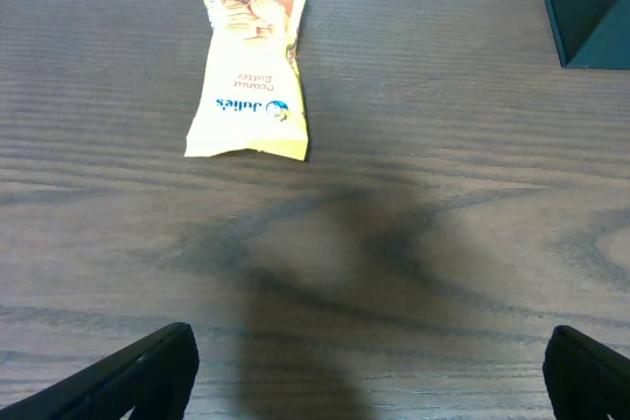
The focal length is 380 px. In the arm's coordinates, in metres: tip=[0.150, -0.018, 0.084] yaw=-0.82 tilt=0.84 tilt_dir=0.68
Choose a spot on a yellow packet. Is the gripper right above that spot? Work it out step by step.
Yellow packet: at (250, 117)
Going straight down, the gripper lands at: (351, 353)
Gap right in the image ≈ -0.059 m
Gap up in the image ≈ 0.119 m
Image right, in the arm's axes = (cos(yaw), sin(yaw)) = (cos(-0.82), sin(-0.82)) = (0.682, -0.731)
Image up, in the arm's axes = (-sin(yaw), cos(yaw)) = (0.731, 0.682)
Move = gap right × image right + gap up × image up = -0.059 × (0.682, -0.731) + 0.119 × (0.731, 0.682) = (0.047, 0.124) m
New position = tip + move = (0.150, -0.018) + (0.047, 0.124) = (0.197, 0.106) m
Length of the move = √(0.047² + 0.124²) = 0.133 m
Lined up (within 0.02 m)? 0.133 ≥ 0.02, so no
